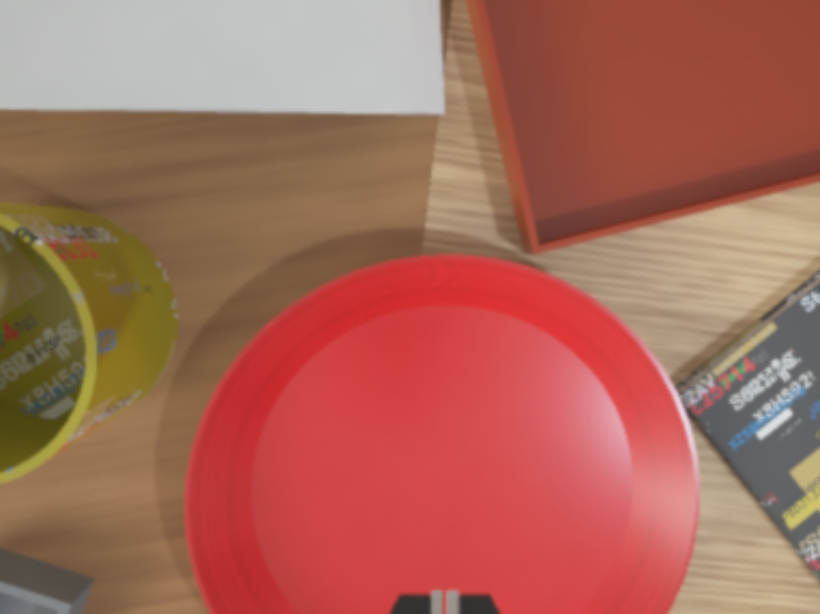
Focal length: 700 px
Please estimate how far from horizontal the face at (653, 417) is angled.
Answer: approximately 46°
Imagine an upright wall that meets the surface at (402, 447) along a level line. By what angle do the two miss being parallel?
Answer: approximately 90°
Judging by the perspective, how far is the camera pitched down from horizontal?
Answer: approximately 84°
